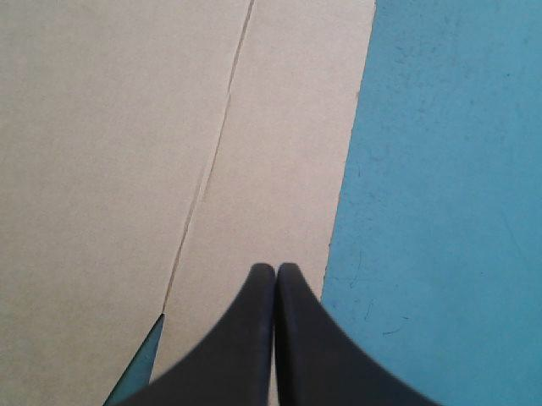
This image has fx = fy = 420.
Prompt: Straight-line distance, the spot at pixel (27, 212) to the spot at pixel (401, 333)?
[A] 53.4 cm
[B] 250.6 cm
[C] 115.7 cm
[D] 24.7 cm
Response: [D] 24.7 cm

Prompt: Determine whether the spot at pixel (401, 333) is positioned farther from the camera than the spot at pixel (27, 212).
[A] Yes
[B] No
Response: [A] Yes

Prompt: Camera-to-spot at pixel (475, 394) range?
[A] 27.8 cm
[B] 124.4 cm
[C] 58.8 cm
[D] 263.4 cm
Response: [A] 27.8 cm

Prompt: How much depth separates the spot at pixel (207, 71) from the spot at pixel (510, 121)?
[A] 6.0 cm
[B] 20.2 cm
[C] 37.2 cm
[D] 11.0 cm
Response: [A] 6.0 cm

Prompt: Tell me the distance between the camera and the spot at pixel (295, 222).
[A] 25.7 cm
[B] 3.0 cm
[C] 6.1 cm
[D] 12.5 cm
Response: [A] 25.7 cm

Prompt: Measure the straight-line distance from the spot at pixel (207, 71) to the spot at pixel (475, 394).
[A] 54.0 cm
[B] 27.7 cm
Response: [B] 27.7 cm

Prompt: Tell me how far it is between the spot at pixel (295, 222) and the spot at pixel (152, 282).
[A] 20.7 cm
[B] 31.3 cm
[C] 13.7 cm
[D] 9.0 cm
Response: [D] 9.0 cm

